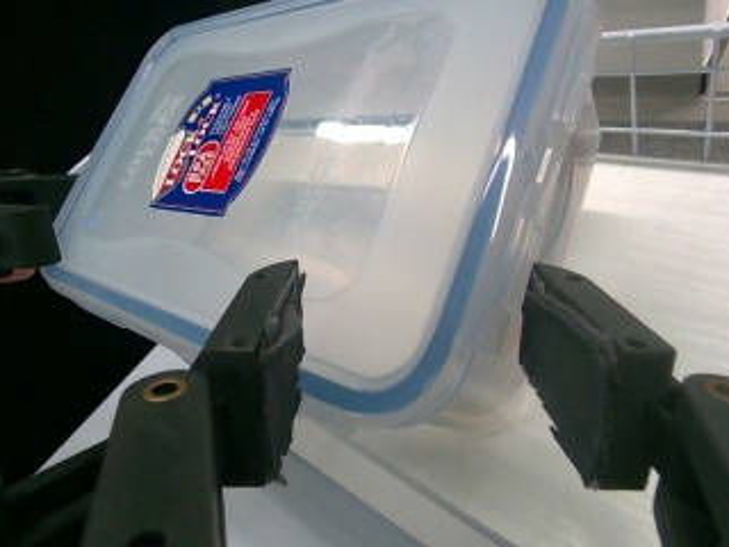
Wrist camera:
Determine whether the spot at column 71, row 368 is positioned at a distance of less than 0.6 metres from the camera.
No.
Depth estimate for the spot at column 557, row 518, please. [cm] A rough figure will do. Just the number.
29
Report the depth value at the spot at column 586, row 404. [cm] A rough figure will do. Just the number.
7
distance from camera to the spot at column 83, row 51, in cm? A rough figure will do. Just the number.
105
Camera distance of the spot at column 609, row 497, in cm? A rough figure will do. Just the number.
28
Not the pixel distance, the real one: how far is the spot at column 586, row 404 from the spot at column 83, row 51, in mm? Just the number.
1261
